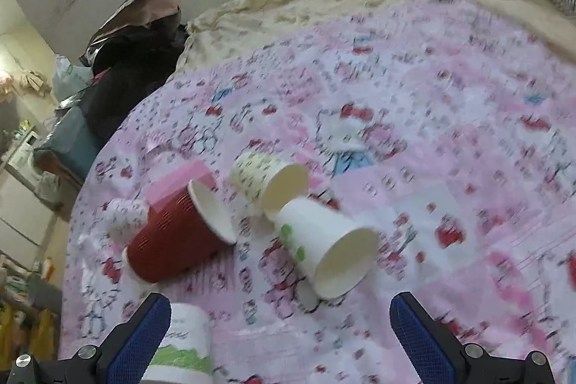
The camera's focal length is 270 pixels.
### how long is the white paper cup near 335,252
About 0.095 metres.

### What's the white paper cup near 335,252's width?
About 0.059 metres.

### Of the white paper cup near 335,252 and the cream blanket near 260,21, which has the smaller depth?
The white paper cup.

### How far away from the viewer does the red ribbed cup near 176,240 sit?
About 0.262 metres.

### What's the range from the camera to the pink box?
About 0.340 metres.

